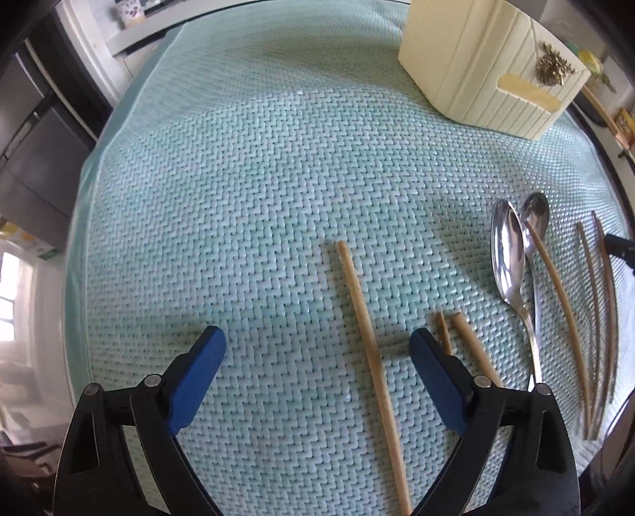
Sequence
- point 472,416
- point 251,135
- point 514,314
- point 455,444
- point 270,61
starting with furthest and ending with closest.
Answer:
point 270,61 > point 251,135 > point 514,314 > point 455,444 > point 472,416

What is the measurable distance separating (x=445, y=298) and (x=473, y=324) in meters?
0.025

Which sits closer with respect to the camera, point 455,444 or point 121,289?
point 455,444

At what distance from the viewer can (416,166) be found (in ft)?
0.479

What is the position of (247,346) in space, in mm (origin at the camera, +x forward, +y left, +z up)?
(116, 34, -42)

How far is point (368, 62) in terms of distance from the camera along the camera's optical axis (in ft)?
0.604

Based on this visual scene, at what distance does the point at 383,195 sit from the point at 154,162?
0.549 feet

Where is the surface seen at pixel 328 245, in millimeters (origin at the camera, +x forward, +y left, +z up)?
(130, -7, 9)

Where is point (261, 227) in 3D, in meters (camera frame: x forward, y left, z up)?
(0.133, 0.030, 0.020)

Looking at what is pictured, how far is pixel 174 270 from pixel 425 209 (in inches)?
6.04

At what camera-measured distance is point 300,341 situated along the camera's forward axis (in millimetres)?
117

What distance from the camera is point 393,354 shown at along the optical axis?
11.5cm

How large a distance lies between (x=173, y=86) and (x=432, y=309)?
1.023 feet

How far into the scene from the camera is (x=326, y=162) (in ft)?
0.475

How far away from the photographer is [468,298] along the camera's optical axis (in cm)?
12.2

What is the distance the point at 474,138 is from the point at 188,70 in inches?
12.11

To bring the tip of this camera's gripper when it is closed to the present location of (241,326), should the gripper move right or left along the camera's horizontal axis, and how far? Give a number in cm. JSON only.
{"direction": "left", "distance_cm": 3.8}

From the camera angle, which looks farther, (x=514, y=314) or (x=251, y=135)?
(x=251, y=135)

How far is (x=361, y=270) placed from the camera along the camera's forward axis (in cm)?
12.6

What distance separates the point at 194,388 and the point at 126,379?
0.268 feet

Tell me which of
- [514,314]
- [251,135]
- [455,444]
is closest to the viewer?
[455,444]

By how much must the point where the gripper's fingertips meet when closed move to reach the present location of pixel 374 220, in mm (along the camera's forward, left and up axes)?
(4, -33, 58)

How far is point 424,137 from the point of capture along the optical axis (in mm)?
153

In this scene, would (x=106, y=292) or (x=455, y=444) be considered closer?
(x=455, y=444)

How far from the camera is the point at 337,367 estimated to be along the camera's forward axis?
0.372ft

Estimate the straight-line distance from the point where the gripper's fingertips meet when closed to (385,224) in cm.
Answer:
6.9

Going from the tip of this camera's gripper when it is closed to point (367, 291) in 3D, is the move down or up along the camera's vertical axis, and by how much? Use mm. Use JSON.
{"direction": "up", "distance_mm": 20}
